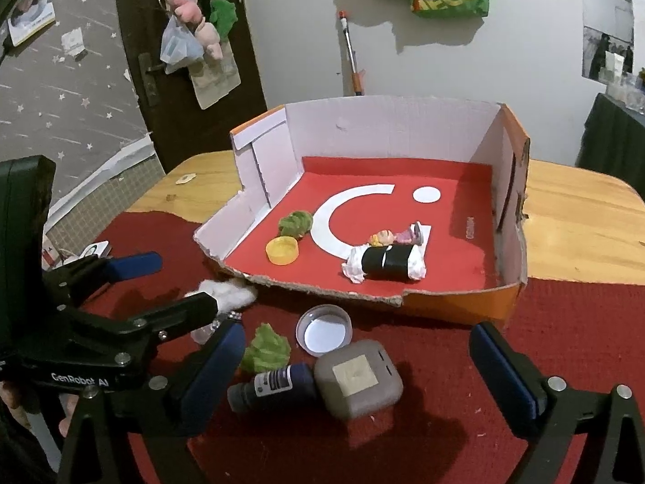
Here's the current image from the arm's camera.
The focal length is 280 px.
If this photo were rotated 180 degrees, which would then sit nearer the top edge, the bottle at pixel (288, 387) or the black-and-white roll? the bottle
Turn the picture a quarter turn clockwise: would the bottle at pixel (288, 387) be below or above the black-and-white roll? above
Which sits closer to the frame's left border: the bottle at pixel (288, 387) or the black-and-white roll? the bottle
